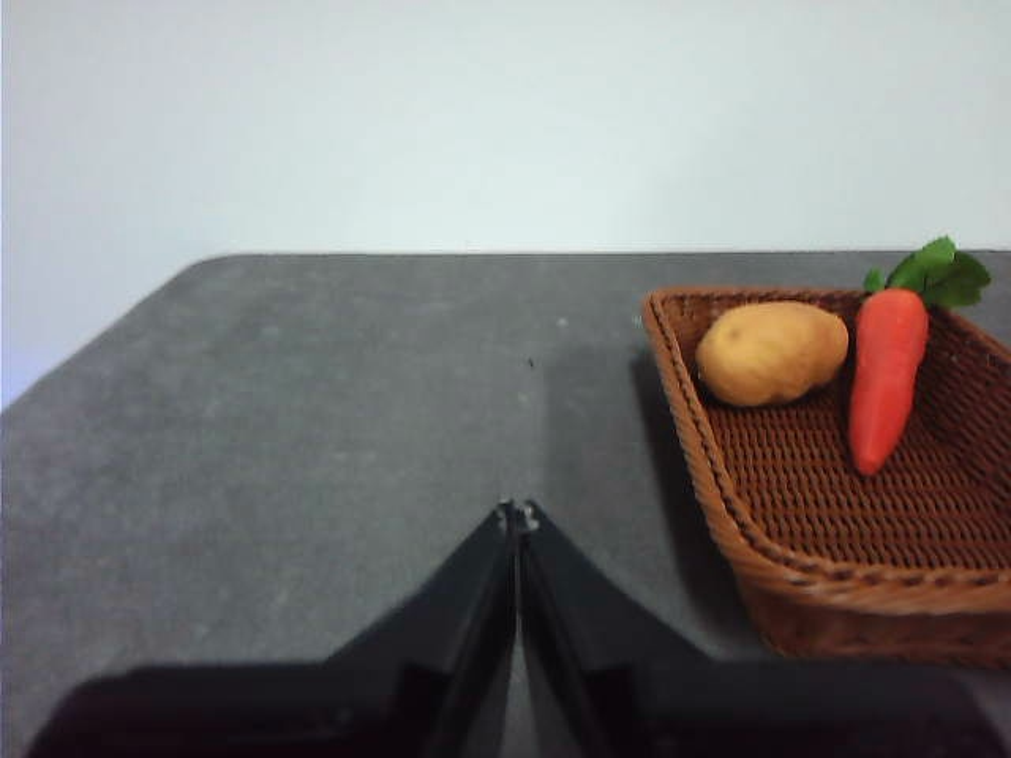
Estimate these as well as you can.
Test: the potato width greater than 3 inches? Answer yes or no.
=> No
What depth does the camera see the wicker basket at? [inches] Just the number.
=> 8.7
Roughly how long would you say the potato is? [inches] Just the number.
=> 3.5
